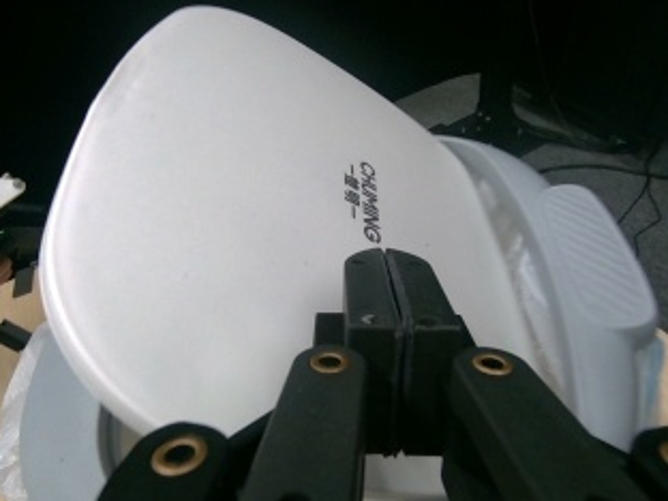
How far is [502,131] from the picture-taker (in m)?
1.670

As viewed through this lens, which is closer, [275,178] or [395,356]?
[395,356]

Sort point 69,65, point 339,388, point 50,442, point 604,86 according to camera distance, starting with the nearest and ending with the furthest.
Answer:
point 339,388 → point 50,442 → point 69,65 → point 604,86

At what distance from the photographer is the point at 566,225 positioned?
0.565ft

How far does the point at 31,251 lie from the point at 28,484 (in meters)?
0.313

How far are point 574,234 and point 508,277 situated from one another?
0.092 ft

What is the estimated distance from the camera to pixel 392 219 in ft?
0.559

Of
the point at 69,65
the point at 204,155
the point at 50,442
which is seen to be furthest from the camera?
the point at 69,65

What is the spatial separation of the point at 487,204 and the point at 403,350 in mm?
139

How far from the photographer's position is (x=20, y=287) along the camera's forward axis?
0.565 meters

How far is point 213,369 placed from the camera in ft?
0.312

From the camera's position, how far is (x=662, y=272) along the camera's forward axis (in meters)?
1.217

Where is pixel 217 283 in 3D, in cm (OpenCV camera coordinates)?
(-2.7, 0.8, 10.7)

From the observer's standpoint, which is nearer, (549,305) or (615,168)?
(549,305)

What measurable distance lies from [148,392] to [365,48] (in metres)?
1.544

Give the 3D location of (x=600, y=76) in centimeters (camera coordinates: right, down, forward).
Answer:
(81.3, -53.2, 140.7)

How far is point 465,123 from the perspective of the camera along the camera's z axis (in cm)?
170.0

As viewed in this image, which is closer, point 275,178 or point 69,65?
point 275,178

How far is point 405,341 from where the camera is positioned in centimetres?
7.6

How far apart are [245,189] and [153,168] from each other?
27 mm

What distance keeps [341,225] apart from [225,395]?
75 millimetres

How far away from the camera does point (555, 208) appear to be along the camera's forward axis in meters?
0.178

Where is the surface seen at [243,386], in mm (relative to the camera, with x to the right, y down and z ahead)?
(-19, 28, 97)
